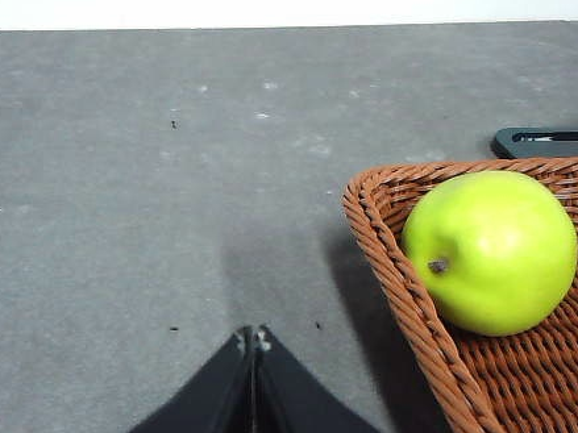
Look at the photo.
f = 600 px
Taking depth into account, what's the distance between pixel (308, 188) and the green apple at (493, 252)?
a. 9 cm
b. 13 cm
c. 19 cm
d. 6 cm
c.
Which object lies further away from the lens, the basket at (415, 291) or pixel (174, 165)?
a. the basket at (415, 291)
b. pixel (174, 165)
b.
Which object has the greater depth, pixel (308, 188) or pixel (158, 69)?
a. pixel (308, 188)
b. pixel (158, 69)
b.
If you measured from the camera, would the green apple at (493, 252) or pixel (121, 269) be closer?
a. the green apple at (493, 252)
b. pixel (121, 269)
a.
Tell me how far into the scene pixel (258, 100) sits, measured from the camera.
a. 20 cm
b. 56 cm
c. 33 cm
b.
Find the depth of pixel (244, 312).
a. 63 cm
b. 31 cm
b.
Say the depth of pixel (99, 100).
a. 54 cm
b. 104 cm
a.
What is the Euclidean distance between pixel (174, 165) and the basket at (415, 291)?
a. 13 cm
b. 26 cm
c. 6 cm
b.
